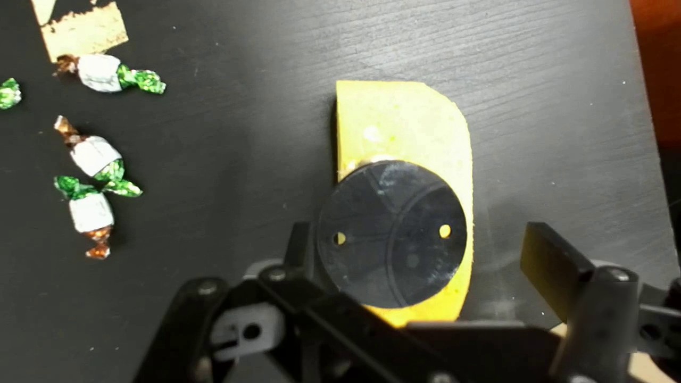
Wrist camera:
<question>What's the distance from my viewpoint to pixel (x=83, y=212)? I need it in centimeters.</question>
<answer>About 23.7 cm from the camera.</answer>
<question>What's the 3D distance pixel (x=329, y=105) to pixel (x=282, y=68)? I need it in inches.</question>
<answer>1.5 in</answer>
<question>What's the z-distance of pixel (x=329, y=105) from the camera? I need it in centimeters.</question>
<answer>Looks like 25.5 cm.</answer>
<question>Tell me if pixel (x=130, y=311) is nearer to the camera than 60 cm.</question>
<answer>yep</answer>
